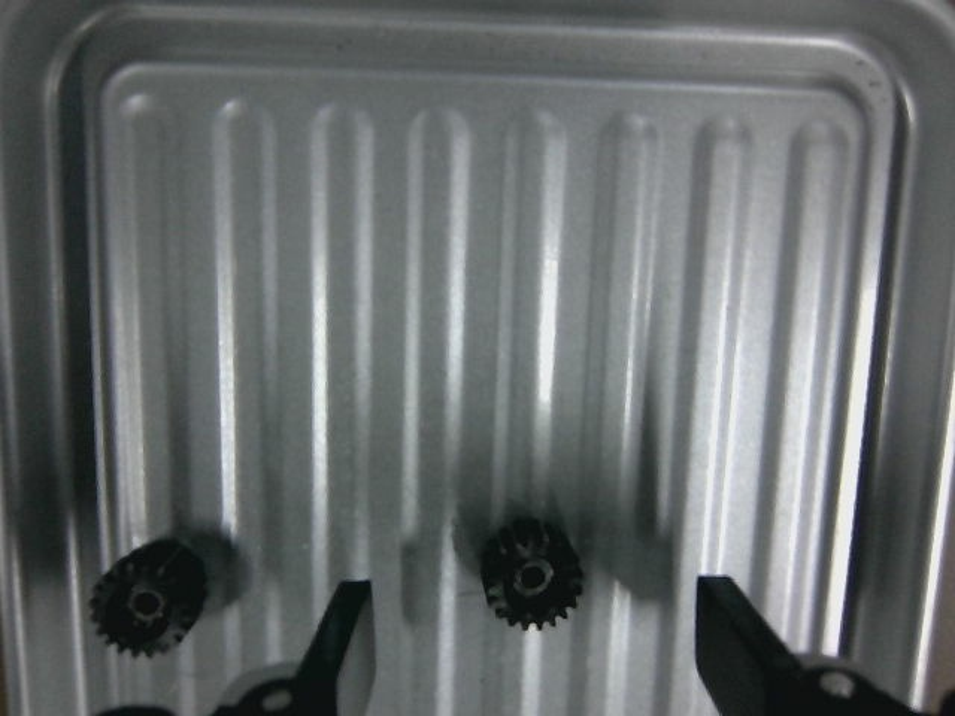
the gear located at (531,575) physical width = 2.2 centimetres
